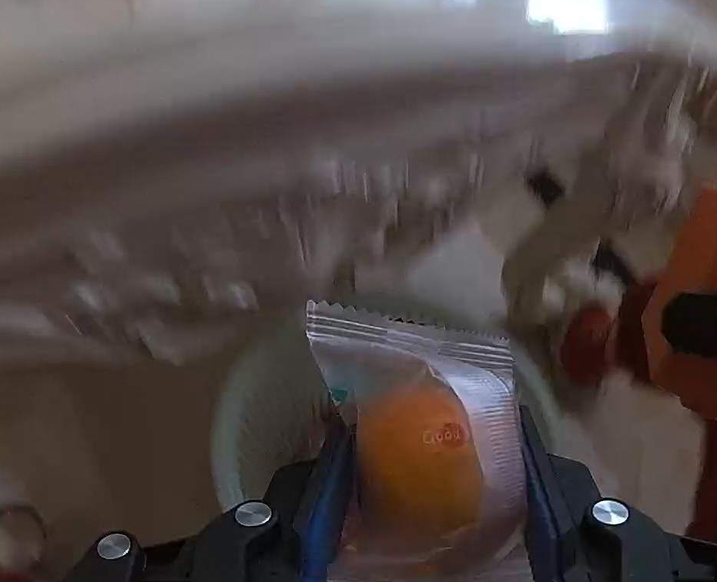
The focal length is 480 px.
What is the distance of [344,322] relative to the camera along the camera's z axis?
0.11 metres

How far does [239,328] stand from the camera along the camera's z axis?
276 millimetres

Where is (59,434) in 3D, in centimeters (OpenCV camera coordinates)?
(-38.1, 16.9, 48.7)

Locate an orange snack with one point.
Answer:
(422,452)

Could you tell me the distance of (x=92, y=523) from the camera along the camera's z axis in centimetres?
43.9

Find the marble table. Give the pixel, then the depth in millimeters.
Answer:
[199, 137], 148 millimeters

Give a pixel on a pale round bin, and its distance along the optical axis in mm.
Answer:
(234, 429), 303 mm

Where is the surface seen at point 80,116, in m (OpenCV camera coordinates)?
(-0.079, -0.048, 0.109)

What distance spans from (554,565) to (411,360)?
2.13 inches

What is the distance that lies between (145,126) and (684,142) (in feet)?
1.45

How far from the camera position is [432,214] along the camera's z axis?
302 mm

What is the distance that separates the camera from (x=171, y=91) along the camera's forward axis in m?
0.12

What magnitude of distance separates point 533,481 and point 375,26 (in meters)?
0.14

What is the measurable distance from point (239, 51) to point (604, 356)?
56.7cm

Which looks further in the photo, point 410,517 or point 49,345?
point 49,345

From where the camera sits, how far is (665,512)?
52.6cm

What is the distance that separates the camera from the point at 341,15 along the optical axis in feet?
0.44

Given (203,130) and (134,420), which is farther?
(134,420)

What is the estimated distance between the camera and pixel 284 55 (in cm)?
12.8

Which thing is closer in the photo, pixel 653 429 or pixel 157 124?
pixel 157 124
